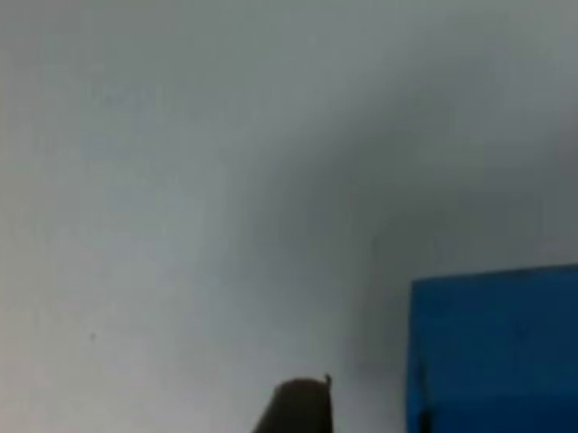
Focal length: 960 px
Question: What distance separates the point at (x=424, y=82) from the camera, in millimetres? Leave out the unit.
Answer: 135

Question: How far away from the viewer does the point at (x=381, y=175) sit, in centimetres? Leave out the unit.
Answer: 13.8

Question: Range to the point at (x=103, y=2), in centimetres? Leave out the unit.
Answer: 13.9

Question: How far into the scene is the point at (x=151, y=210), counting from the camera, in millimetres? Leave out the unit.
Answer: 143

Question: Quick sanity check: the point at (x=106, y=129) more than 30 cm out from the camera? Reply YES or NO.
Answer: NO

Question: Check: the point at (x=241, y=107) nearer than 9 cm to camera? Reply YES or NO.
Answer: NO

